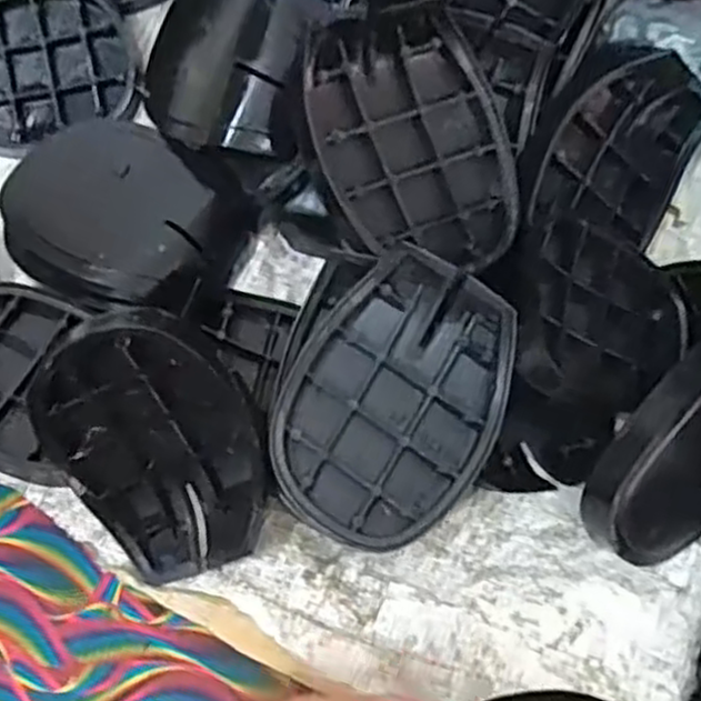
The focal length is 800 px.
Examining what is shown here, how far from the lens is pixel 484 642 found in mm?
351

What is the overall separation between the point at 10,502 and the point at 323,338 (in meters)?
0.173

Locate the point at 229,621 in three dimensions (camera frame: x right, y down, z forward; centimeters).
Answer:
(-5.5, 12.3, 34.9)

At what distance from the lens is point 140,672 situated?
0.345 m

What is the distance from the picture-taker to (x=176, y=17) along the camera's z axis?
0.443 m

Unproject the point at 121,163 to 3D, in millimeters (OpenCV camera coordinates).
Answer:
(-120, -95, 414)

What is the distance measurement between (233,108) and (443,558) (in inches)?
9.35

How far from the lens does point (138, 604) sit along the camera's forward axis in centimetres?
35.8

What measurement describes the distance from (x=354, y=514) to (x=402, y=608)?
0.055 metres

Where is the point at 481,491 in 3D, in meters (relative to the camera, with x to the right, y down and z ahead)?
(0.063, 0.071, 0.397)

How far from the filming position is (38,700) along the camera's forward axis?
0.334 metres

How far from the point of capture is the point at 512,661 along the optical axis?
0.348 meters

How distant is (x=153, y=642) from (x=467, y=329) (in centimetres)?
20.0

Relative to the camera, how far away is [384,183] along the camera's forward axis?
373mm

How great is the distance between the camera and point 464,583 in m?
0.367

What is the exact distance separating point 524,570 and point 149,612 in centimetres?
17.5

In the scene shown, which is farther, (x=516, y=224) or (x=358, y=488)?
(x=516, y=224)

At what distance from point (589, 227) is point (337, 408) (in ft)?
0.505

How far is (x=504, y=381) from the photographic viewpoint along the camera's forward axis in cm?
34.9
